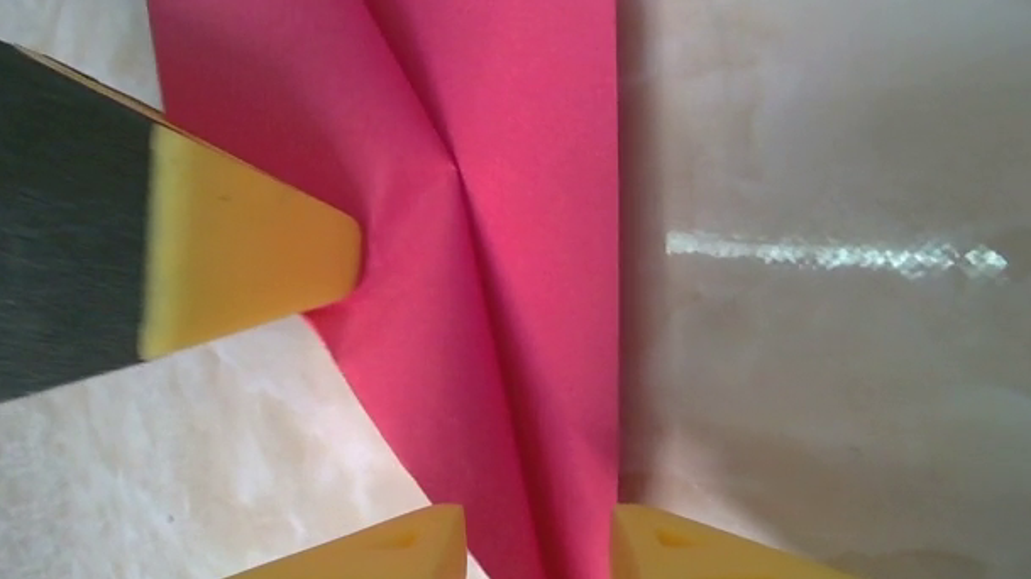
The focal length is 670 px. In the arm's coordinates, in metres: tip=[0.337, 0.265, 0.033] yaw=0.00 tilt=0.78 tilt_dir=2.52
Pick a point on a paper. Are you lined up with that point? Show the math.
Paper: at (390, 36)
Going straight down, the gripper lands at: (596, 507)
Offset right in the image ≈ -0.041 m
Offset up in the image ≈ 0.080 m
Image right, in the arm's axes = (cos(yaw), sin(yaw)) = (cos(0.00), sin(0.00)) = (1.000, 0.000)
Image up, in the arm's axes = (-sin(yaw), cos(yaw)) = (0.000, 1.000)
Move = offset right × image right + offset up × image up = -0.041 × (1.000, 0.000) + 0.080 × (0.000, 1.000) = (-0.041, 0.080) m
New position = tip + move = (0.337, 0.265) + (-0.041, 0.080) = (0.296, 0.345) m
Distance to move = √((-0.041)² + 0.080²) = 0.090 m
Lined up (within 0.02 m)? 0.090 ≥ 0.02, so no
